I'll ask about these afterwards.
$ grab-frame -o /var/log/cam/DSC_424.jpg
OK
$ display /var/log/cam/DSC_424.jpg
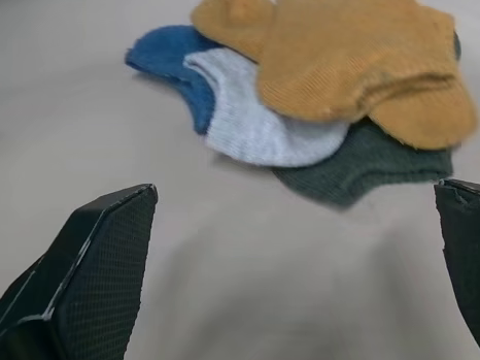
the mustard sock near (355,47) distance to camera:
7 inches.
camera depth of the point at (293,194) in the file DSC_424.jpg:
7 inches.
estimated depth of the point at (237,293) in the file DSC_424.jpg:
6 inches.
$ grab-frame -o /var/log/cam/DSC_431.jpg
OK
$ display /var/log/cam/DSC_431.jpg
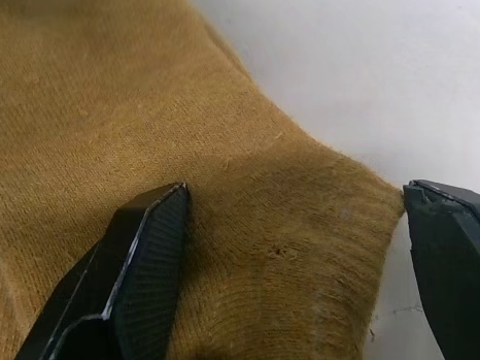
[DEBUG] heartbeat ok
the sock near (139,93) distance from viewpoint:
4 inches.
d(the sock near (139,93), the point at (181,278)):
2 inches.
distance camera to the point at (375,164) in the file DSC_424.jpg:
7 inches.
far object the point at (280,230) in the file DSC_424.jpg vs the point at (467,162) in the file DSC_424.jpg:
The point at (467,162) in the file DSC_424.jpg.
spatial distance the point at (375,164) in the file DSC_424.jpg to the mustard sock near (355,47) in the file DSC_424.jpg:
2 inches.
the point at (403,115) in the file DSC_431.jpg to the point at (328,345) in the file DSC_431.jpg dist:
4 inches.
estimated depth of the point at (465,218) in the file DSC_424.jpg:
3 inches.
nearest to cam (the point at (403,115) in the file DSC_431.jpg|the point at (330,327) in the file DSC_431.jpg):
The point at (330,327) in the file DSC_431.jpg.
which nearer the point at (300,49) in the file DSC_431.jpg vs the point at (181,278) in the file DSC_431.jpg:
The point at (181,278) in the file DSC_431.jpg.
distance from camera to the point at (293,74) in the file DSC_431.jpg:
5 inches.
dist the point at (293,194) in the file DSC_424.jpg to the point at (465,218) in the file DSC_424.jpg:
4 inches.
